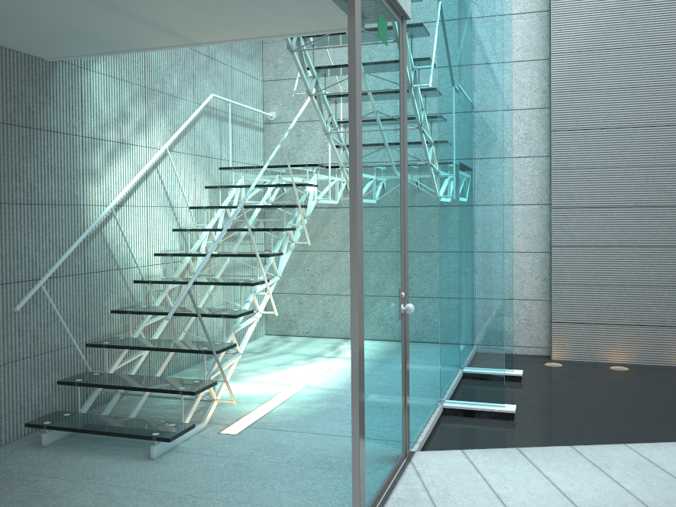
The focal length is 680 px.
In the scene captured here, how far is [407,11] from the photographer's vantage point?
305cm

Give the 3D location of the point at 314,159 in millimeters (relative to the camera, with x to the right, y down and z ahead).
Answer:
(-220, -871, 6268)

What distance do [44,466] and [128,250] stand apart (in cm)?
162

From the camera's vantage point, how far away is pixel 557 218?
5485 mm

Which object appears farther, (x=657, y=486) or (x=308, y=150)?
(x=308, y=150)

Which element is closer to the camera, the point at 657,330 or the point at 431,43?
the point at 431,43

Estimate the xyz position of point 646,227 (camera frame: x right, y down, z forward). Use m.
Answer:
(2.40, -0.20, 5.29)

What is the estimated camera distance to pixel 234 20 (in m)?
2.96

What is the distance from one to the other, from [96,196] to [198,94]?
1.50 m

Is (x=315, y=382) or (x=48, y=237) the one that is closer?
(x=48, y=237)

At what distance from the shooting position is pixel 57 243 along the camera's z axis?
3.75 meters

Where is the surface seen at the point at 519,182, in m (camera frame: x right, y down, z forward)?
(1.54, -0.60, 5.74)

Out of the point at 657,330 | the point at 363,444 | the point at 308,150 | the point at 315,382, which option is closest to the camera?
the point at 363,444

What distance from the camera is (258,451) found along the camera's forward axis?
3.29 metres

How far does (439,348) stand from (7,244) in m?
2.47

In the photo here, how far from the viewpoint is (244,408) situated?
4.02 meters

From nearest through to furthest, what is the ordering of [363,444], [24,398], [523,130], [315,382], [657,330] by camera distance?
1. [363,444]
2. [24,398]
3. [315,382]
4. [657,330]
5. [523,130]

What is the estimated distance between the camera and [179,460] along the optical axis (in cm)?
318

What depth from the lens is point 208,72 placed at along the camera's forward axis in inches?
212

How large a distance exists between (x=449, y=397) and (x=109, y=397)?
2.09 m

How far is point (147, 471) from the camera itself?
10.0 ft

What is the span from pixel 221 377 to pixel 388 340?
228cm

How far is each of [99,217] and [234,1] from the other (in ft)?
5.85
